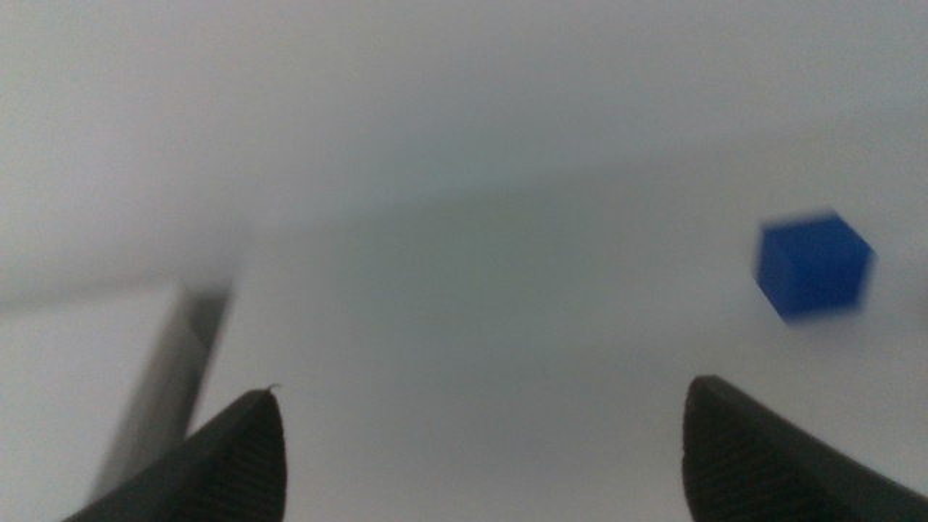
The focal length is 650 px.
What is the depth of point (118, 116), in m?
0.558
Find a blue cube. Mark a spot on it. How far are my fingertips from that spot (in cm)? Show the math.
Where the fingertips would meet: pixel (491, 422), depth ≈ 11.9 cm
Blue cube: pixel (814, 263), depth ≈ 38.4 cm
Ahead = object depth - fingertip depth = 38.4 - 11.9 = 26.5 cm
Right of the fingertips ≈ 19.6 cm
Down from the fingertips ≈ -2.9 cm
Total distance = sqrt(ahead^2 + right^2 + down^2) = sqrt(26.5^2 + 19.6^2 + (-2.9)^2) = 33.1 cm
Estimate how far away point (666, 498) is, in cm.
33.1
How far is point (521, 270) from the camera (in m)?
0.509
